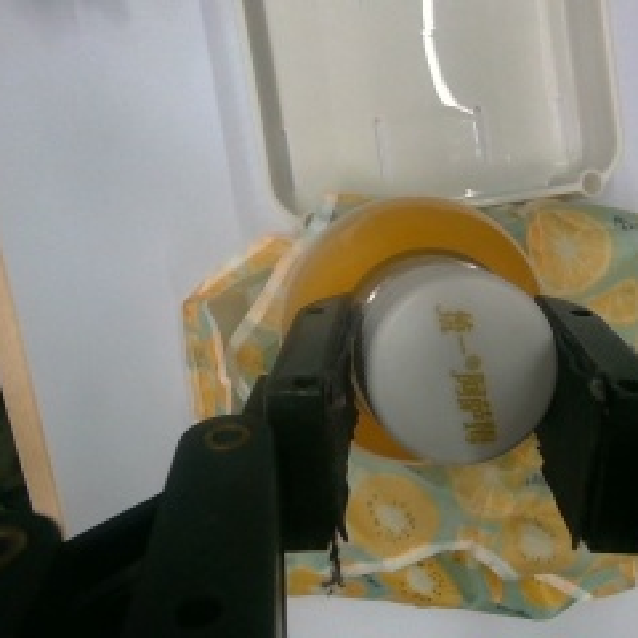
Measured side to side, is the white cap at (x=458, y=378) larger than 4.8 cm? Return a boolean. False
